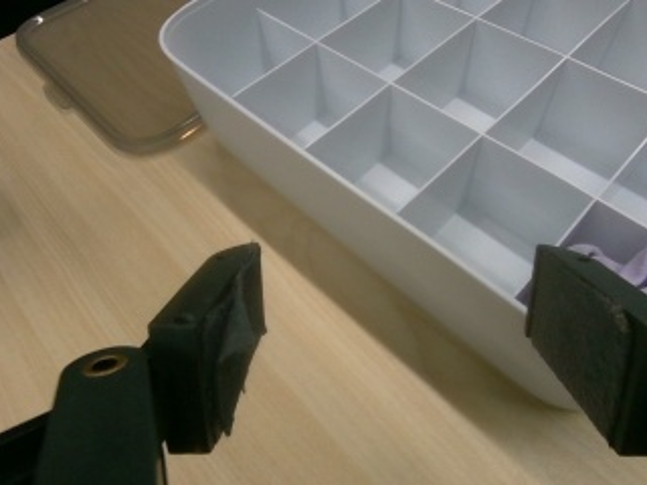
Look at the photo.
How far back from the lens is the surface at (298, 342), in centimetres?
22.9
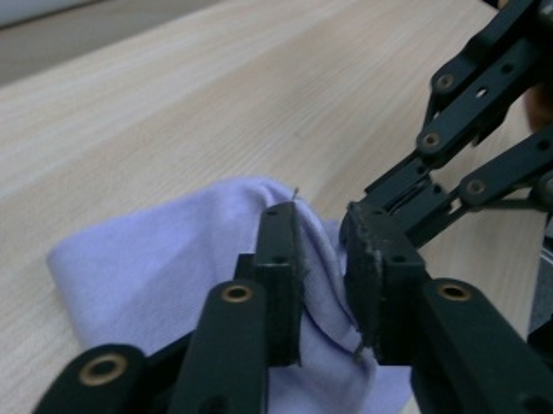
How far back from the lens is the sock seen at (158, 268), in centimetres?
11.3
